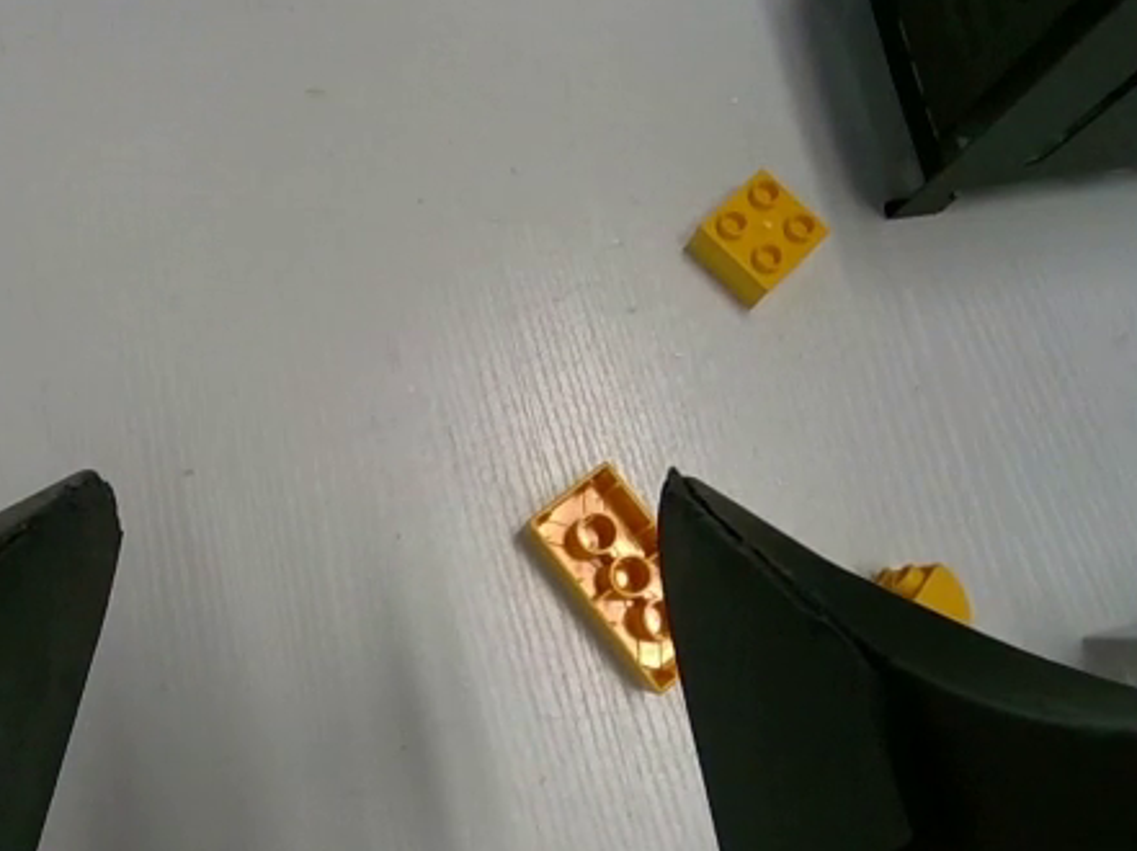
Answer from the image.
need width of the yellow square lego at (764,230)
Best guess: 0.037 metres.

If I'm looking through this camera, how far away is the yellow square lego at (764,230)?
The camera is 0.334 metres from the yellow square lego at (764,230).

